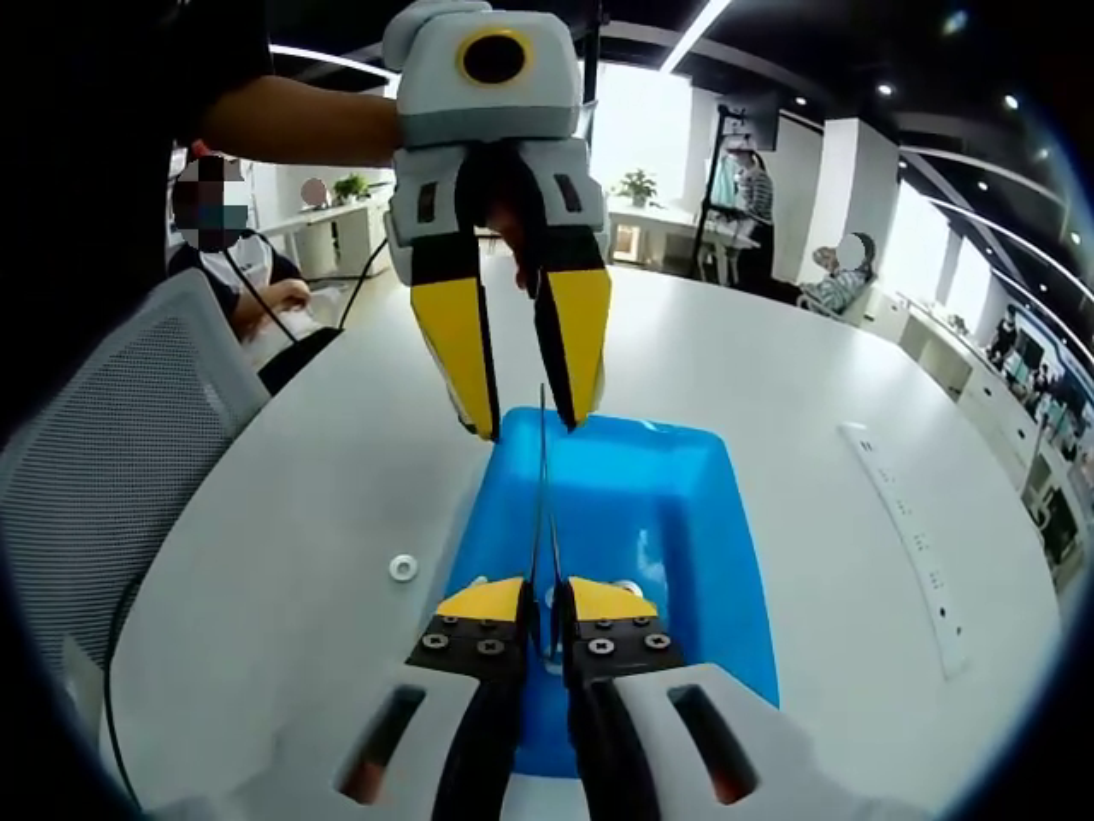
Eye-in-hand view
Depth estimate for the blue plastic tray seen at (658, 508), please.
20.6 cm
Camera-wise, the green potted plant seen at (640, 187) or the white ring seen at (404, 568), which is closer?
the white ring
